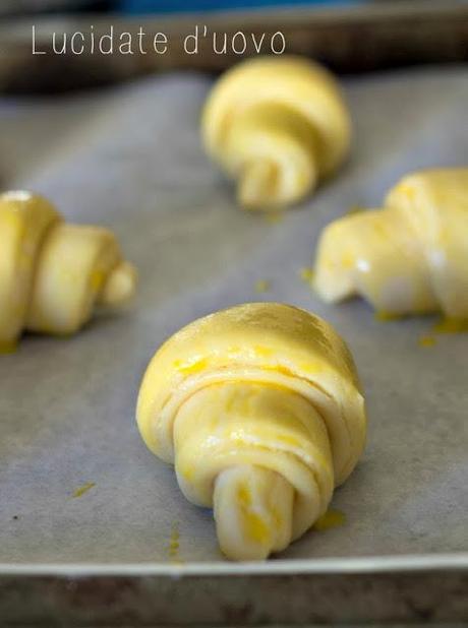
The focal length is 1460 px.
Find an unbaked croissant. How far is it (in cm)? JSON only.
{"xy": [255, 421], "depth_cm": 34.3}
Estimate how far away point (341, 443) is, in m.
0.363
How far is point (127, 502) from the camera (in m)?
0.370
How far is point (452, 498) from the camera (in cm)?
36.4
